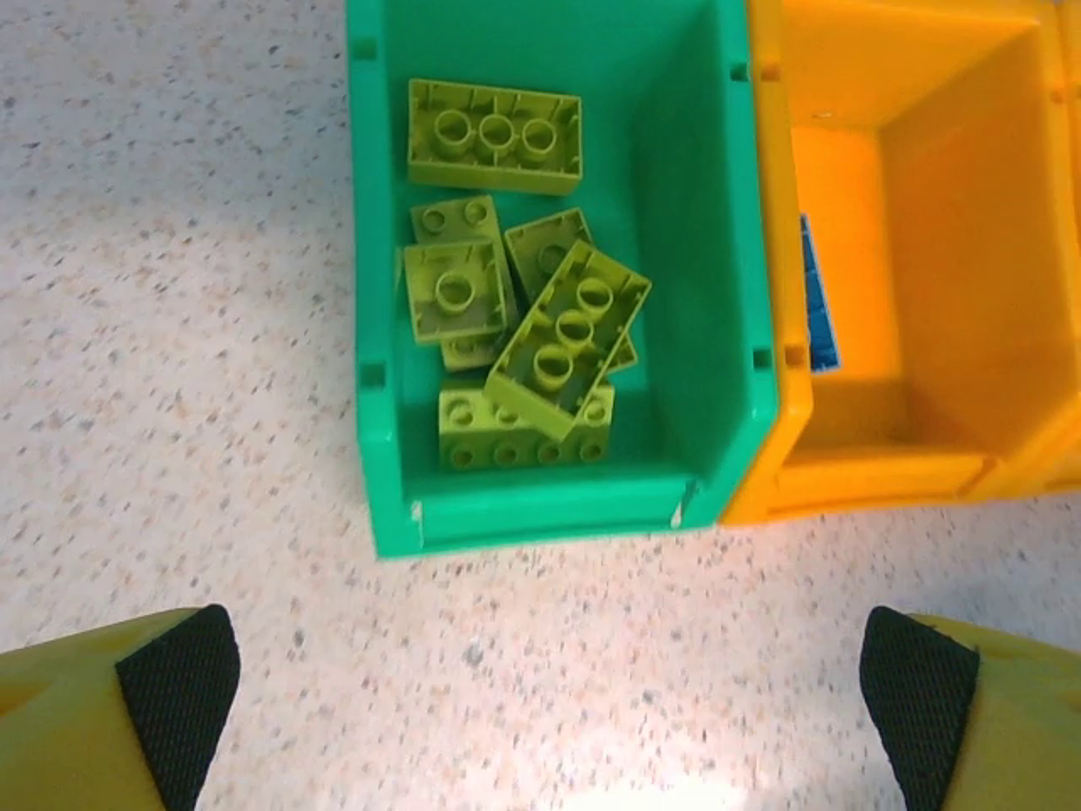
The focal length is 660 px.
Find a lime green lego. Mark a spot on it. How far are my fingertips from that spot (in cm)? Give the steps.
Where the fingertips would meet: pixel (549, 646), depth ≈ 9.3 cm
Lime green lego: pixel (478, 136), depth ≈ 23.6 cm
Forward = object depth - fingertip depth = 23.6 - 9.3 = 14.3 cm
Right of the fingertips ≈ -2.3 cm
Down from the fingertips ≈ -13.1 cm
Distance = √(forward² + right² + down²) = √(14.3² + (-2.3)² + (-13.1)²) = 19.5 cm
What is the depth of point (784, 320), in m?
0.195
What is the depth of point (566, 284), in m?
0.235
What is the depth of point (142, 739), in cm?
7.3
